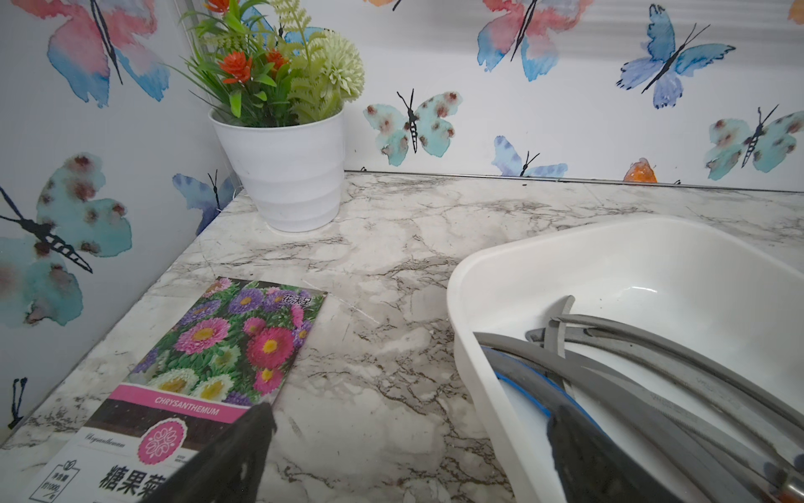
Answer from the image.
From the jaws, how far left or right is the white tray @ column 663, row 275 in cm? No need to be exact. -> 24 cm to the right
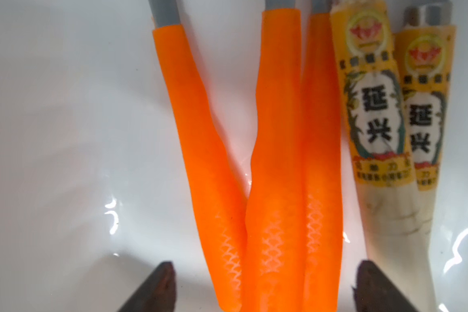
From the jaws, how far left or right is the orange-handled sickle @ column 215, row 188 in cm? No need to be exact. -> 2 cm to the left
